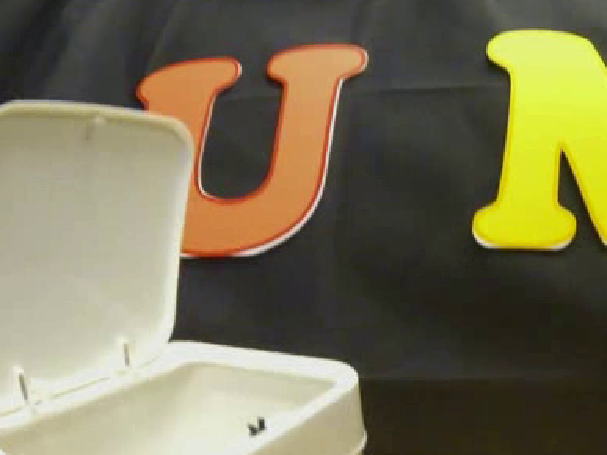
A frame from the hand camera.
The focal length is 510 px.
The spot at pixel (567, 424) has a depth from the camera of 48.1 centimeters.
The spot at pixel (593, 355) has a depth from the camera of 46.3 centimeters.
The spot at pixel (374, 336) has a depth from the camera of 54.1 centimeters.
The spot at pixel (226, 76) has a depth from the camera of 63.3 centimeters.
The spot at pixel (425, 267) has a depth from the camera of 52.5 centimeters.
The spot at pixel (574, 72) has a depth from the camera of 48.8 centimeters.
